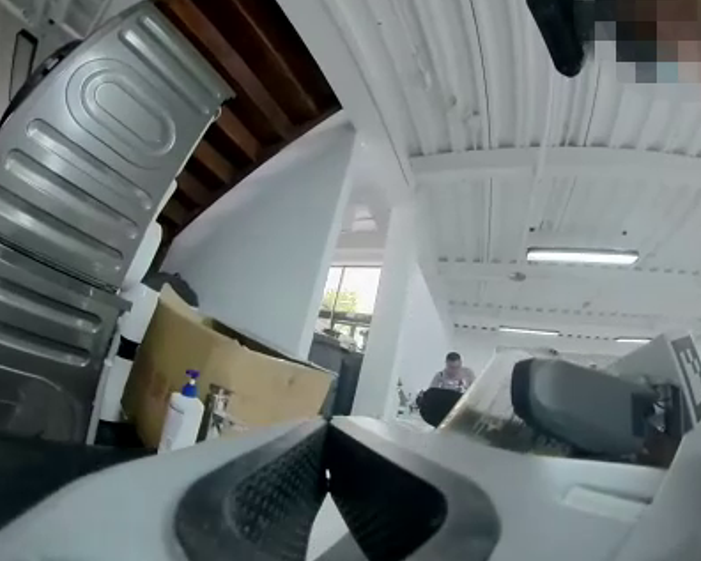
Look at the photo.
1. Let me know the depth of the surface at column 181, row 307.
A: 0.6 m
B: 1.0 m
B
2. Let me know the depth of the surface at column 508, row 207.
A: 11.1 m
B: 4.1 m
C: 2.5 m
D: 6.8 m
C
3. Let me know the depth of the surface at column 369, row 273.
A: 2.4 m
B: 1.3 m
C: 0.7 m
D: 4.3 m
D
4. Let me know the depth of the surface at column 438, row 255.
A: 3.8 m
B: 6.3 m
A
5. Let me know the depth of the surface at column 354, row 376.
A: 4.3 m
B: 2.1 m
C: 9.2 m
B
